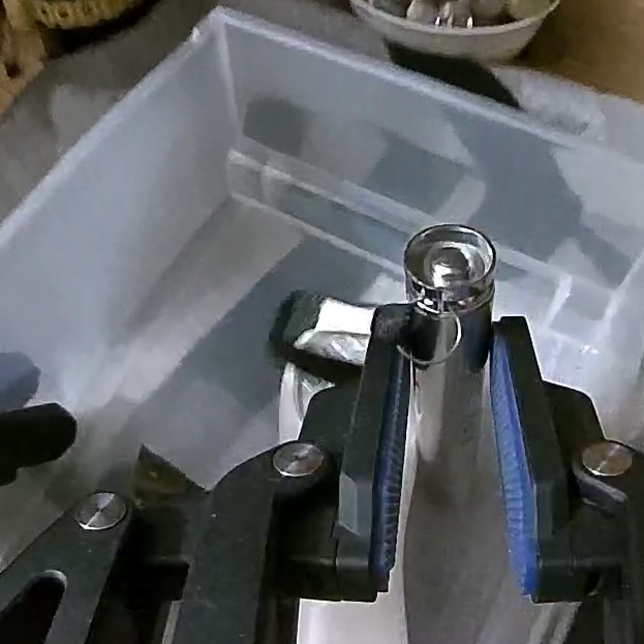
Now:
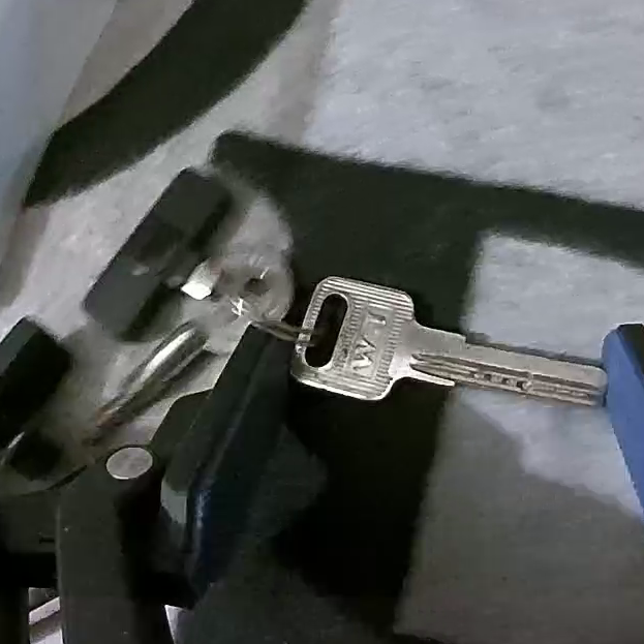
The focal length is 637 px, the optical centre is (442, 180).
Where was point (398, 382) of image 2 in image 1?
out of view
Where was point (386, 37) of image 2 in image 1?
out of view
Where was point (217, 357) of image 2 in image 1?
out of view
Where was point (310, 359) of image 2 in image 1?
out of view
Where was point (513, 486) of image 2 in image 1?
out of view
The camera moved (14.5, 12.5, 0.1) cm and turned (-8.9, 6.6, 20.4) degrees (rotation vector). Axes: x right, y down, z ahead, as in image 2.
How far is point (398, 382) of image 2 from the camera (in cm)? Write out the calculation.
Same point in image 1: out of view, so can't triangulate
Depth ≈ 12.1 cm
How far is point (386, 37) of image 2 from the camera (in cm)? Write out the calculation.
Same point in image 1: out of view, so can't triangulate
Depth ≈ 17.4 cm
